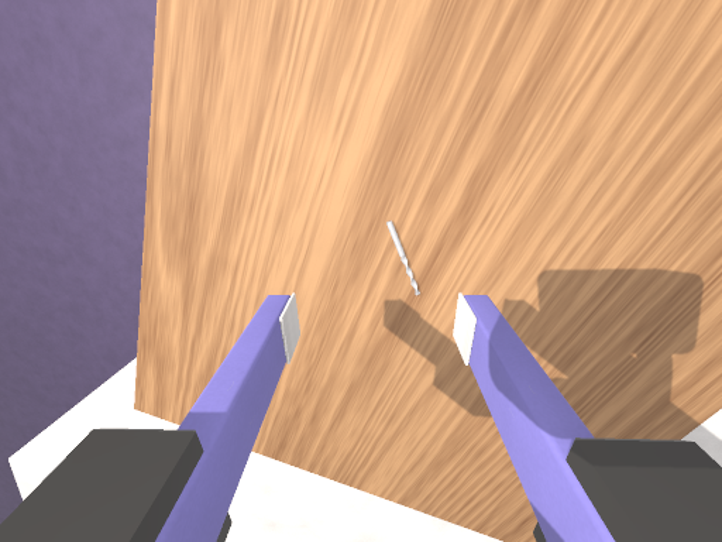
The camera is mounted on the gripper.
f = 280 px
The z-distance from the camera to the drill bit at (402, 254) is 16.6 centimetres.
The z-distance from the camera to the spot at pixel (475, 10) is 12.3 centimetres.
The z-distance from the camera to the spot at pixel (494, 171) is 14.7 centimetres.
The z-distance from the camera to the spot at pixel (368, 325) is 19.1 centimetres.
